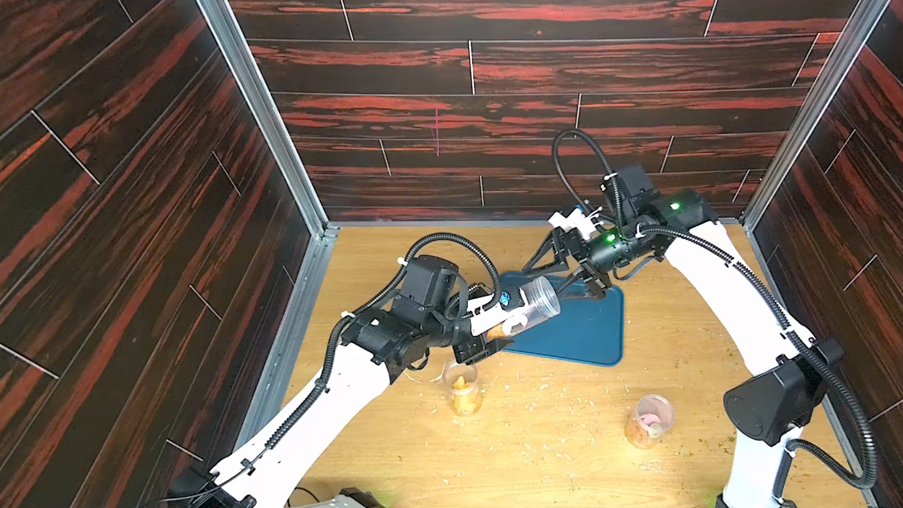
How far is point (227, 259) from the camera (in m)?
0.868
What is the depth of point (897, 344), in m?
0.775
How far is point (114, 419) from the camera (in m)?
0.629
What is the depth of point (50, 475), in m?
0.529
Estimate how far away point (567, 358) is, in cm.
96.9
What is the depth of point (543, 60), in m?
0.889
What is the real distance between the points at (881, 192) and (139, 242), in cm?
123.0
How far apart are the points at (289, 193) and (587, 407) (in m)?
0.885
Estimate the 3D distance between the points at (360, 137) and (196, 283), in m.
0.453
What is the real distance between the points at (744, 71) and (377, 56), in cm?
74.4
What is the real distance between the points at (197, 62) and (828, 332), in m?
1.342
